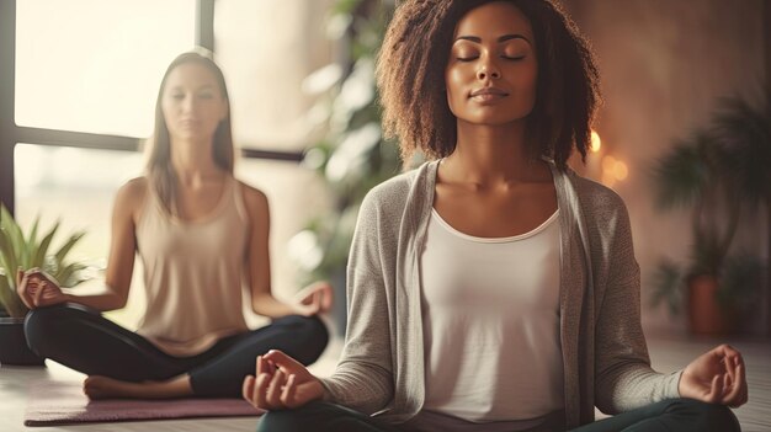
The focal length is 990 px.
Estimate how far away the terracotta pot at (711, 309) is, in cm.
581.6
